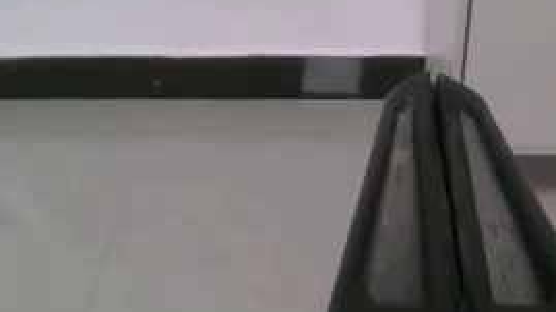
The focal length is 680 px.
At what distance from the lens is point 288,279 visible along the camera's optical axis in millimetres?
689

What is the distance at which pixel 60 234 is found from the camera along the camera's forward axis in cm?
76.0

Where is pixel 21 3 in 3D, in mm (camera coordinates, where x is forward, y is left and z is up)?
(838, 297, 181)

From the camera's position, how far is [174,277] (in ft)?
2.31

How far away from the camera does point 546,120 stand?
58.8 centimetres

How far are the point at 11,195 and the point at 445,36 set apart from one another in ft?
1.70

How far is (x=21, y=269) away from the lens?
0.73m

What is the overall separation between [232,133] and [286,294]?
24.0cm

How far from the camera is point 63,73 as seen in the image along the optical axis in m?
0.88

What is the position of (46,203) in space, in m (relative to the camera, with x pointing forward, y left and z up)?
(0.793, 0.251, -0.051)

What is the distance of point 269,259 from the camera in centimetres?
70.8

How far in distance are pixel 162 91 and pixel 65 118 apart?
12.2 centimetres

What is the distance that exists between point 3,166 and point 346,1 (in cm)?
44.4

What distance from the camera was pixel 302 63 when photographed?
847mm

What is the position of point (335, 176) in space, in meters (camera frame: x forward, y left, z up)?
(0.779, -0.069, -0.023)

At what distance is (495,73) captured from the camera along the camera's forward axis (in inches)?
21.94

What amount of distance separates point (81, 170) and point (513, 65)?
20.16 inches
